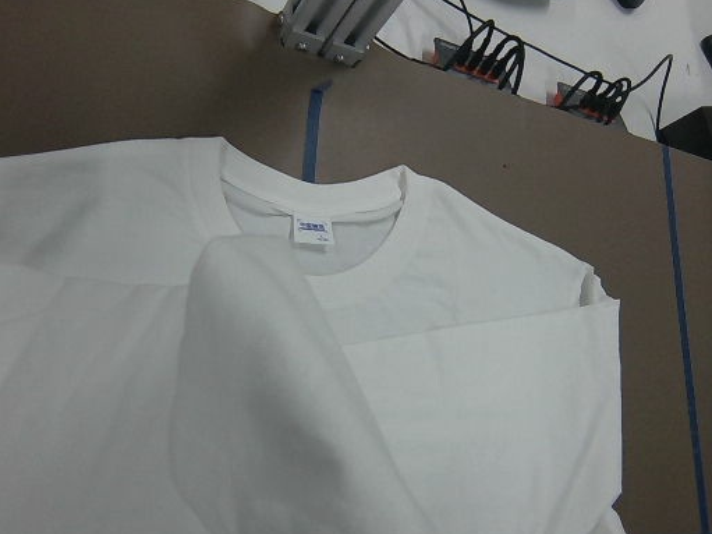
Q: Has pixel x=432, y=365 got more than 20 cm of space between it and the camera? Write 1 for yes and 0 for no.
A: 1
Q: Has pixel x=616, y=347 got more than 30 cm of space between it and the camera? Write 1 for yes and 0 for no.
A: 1
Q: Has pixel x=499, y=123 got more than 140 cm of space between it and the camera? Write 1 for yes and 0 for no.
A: 0
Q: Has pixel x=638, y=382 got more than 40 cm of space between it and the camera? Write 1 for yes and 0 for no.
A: 1
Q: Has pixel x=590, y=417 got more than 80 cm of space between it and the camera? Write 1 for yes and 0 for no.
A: 0
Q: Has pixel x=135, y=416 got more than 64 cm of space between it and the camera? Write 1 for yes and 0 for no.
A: 0
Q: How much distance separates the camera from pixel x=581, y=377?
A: 55.5 cm
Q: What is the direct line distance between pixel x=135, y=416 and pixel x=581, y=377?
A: 36.7 cm
